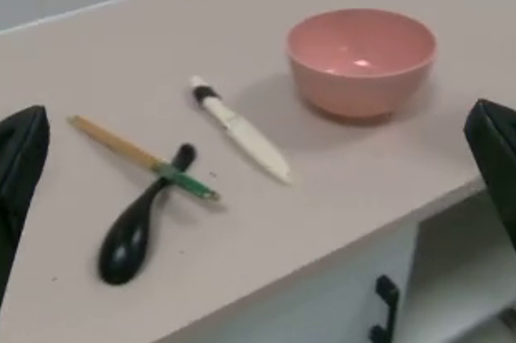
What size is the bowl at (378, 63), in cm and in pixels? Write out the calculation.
Actual size ≈ 12.6 cm
Edge pixels: (290, 63), (431, 63)
Size in the image = 431 - 290 = 141 px
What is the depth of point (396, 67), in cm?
57.0
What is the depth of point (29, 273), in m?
0.420
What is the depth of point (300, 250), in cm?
41.3
